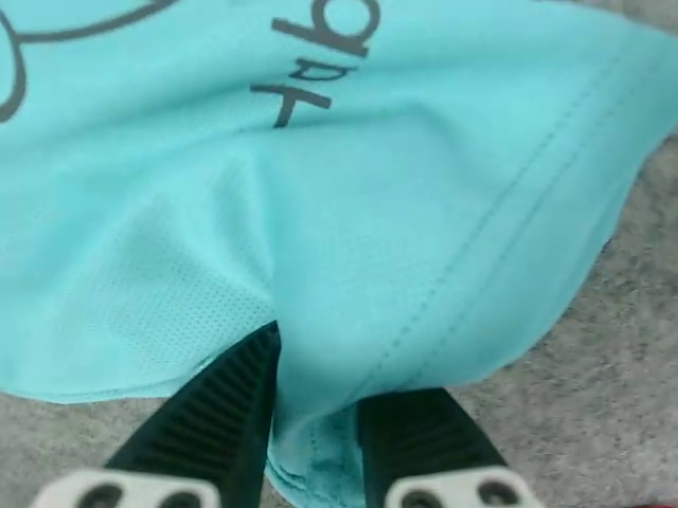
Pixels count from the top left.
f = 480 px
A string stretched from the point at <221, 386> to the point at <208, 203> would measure 2.0 inches.
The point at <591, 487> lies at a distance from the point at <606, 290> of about 3.7 inches.
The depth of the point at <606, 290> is 6.3 inches.
